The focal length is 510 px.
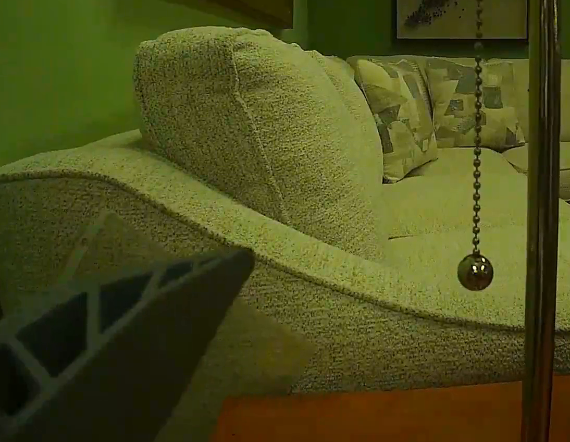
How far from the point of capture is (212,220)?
0.502 metres

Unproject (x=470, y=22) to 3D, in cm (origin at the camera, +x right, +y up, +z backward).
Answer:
(96.0, 103.9, -246.6)

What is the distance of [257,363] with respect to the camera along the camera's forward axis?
495mm

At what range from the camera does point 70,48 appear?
2.233ft

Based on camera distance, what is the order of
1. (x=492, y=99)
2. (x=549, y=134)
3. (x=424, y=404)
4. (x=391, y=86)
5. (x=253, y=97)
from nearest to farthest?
(x=549, y=134)
(x=424, y=404)
(x=253, y=97)
(x=391, y=86)
(x=492, y=99)

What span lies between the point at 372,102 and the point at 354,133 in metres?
0.950

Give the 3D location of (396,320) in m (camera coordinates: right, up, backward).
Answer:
(0.101, -0.096, -0.482)

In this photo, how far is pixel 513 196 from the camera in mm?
1419

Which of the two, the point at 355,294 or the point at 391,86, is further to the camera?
the point at 391,86

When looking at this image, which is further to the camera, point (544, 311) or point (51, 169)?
point (51, 169)

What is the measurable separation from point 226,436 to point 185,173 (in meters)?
0.253

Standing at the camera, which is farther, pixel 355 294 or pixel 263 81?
pixel 263 81

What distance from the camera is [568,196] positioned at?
1868 millimetres

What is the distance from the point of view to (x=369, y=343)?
479mm

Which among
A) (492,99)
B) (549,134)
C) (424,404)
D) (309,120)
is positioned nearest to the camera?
(549,134)

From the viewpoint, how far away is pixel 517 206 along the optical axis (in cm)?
132.9

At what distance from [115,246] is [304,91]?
27.3 cm

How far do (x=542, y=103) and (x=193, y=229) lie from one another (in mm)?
372

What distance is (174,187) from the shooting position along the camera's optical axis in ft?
1.684

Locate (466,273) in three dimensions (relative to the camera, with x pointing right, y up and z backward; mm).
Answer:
(65, -22, -185)

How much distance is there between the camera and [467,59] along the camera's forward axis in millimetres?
2281

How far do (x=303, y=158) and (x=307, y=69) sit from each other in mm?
146

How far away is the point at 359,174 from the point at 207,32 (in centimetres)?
27.0
